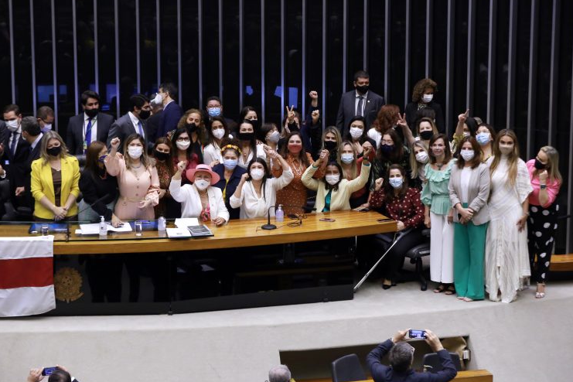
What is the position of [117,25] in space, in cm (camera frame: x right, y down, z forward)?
(-193, -188, 1770)

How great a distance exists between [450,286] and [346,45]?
15.1 feet

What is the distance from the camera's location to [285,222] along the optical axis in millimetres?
13684

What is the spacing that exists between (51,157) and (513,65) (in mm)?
5895

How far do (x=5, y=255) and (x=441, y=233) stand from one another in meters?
4.04

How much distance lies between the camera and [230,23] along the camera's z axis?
1793 centimetres

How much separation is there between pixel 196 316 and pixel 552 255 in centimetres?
418

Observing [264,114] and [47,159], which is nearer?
[47,159]

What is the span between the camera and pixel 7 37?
17.7m

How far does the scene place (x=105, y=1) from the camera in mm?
17729

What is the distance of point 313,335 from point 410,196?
6.66 ft

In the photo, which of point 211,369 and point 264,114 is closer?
point 211,369

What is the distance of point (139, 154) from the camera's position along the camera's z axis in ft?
43.4

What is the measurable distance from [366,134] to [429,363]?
403cm

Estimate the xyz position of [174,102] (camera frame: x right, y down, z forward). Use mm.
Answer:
(-1128, -891, 15607)

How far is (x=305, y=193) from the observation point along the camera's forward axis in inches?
575

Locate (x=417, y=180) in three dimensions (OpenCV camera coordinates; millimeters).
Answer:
(1232, -98, 14545)

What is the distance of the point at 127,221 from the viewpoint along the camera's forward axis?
42.9 ft

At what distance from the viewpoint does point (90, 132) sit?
50.0ft

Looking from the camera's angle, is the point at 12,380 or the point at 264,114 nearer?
the point at 12,380

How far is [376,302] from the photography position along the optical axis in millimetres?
13752
